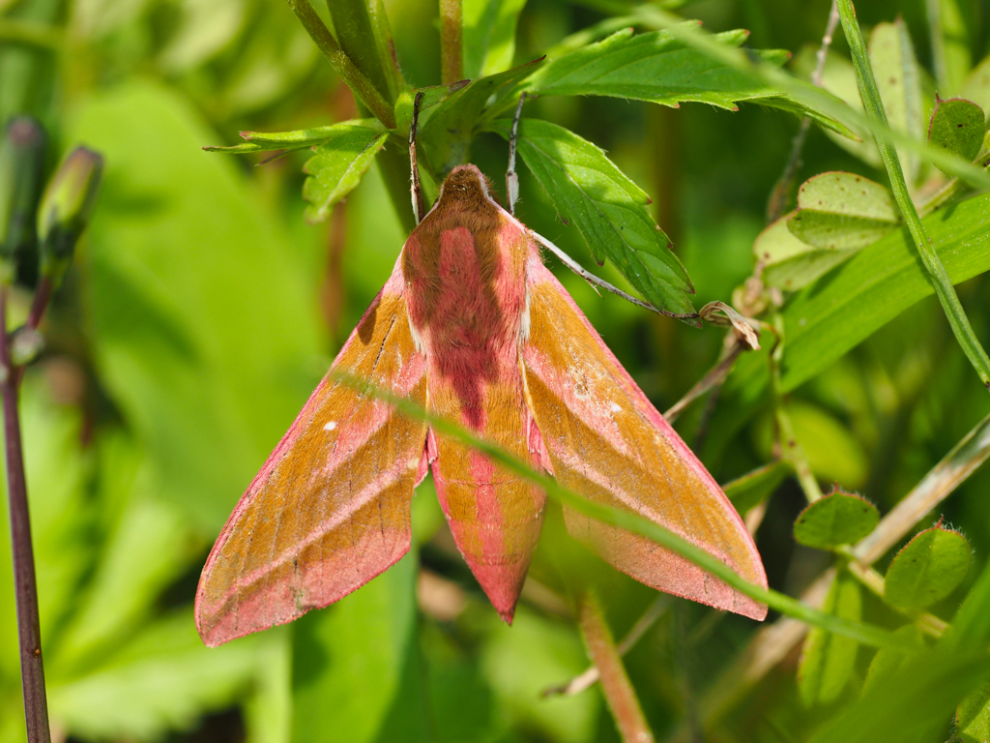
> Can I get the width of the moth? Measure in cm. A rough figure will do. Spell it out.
three centimetres
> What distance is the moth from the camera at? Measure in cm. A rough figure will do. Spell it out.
seven centimetres
